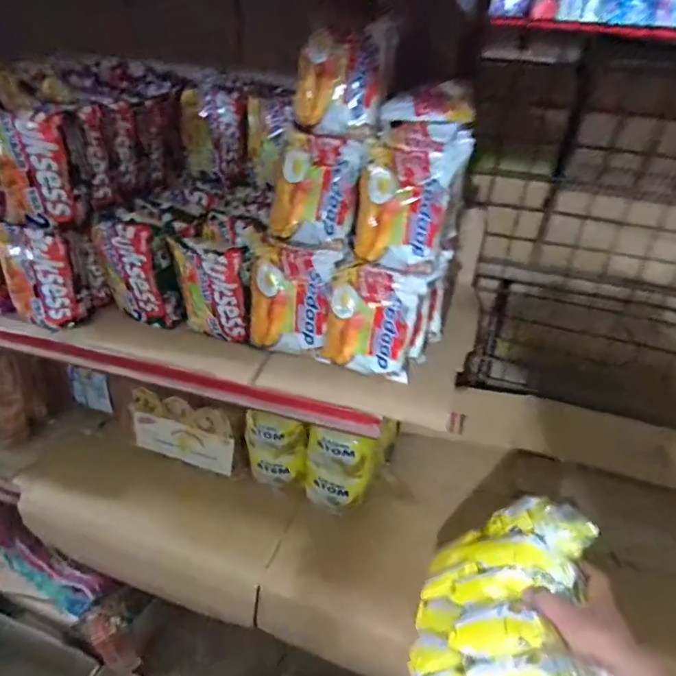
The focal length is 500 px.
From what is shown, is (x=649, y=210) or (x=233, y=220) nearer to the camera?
(x=233, y=220)

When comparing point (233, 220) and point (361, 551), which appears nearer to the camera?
point (233, 220)

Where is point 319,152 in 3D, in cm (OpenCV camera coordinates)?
(-2.1, -20.5, 55.7)

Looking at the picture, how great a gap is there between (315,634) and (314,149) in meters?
0.704

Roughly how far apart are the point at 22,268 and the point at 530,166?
70.0 centimetres

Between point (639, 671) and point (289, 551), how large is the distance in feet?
1.707

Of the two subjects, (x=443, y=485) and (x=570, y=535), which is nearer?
(x=570, y=535)

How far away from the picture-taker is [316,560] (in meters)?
0.834

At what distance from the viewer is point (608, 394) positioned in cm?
93.8

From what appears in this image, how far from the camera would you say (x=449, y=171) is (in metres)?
0.521

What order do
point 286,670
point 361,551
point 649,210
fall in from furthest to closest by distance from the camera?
1. point 286,670
2. point 361,551
3. point 649,210

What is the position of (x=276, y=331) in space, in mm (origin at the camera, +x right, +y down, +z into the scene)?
(-71, -8, 584)

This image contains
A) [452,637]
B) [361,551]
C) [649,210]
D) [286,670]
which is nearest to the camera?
[452,637]

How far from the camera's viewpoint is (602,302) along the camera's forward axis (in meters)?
0.823

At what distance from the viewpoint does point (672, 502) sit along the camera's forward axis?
2.875 ft

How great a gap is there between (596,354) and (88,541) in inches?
38.04

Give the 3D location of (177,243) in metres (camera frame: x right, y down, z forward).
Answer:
(-0.180, -0.106, 0.564)

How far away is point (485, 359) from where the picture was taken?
3.373 feet

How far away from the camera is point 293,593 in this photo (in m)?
0.791

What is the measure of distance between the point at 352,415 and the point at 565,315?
0.505 m

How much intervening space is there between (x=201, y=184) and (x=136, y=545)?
649mm

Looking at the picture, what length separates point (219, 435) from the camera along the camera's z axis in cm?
89.2

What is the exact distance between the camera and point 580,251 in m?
0.791
